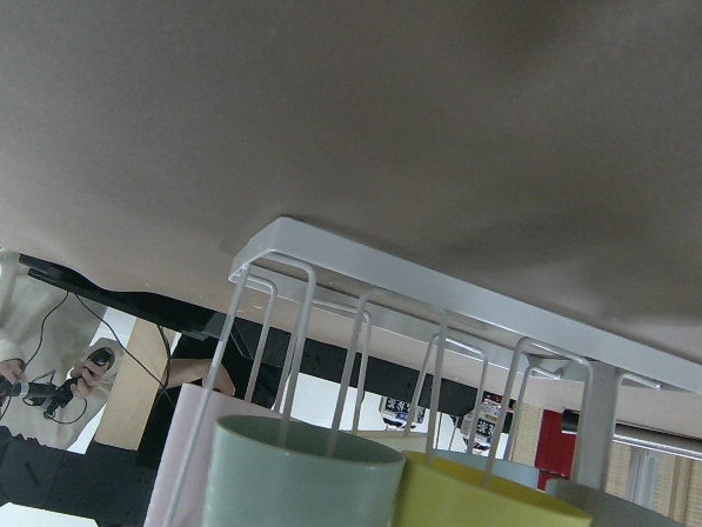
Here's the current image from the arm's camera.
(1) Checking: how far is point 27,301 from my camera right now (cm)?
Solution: approx. 144.8 cm
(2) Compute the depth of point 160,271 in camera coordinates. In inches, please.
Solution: approx. 18.4 in
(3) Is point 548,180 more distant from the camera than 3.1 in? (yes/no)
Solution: yes
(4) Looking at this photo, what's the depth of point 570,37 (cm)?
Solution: approx. 8.4 cm
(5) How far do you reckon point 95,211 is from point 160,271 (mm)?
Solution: approx. 177 mm
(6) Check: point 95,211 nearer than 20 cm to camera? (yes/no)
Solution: no
